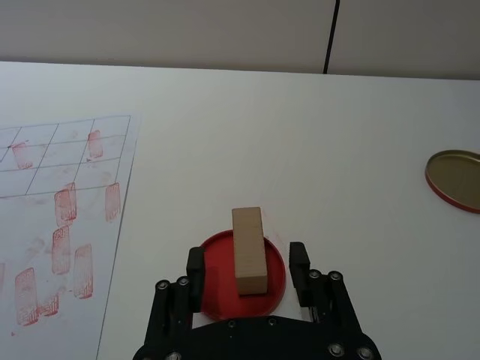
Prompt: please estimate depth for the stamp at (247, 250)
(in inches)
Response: 6.7

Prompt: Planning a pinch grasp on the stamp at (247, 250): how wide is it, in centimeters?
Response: 1.8

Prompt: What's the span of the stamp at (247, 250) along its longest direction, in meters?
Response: 0.055

